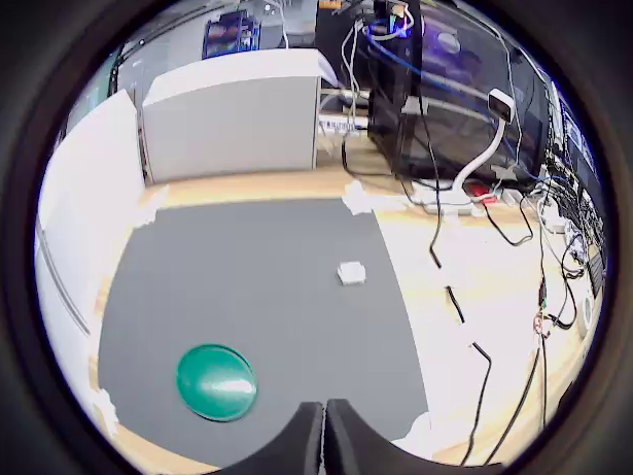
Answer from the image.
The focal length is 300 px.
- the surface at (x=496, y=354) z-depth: 0.243 m
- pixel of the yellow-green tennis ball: not found
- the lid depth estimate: 0.225 m
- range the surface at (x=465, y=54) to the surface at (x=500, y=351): 0.474 m
